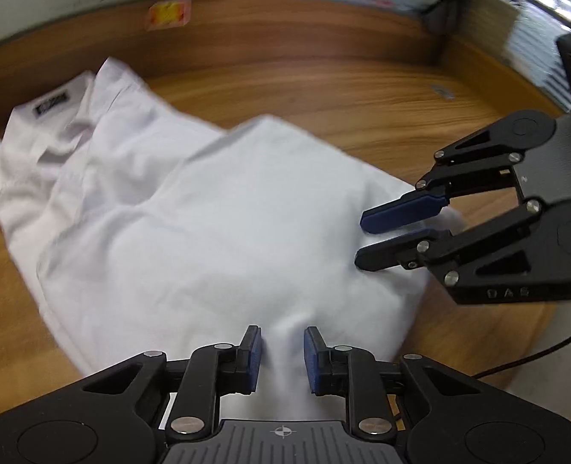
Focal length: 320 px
1. am i right that pixel (142, 418) is further from camera than pixel (351, 319)
Return a boolean.
false
2. Tell me how far into the scene pixel (31, 294) sits, measured from the camera.
19.4 cm
3. I want to know how far pixel (68, 180) is from the camera.
23.7 cm
4. Need to know if pixel (201, 35) is further from the camera than pixel (375, 369). Return a boolean.
true
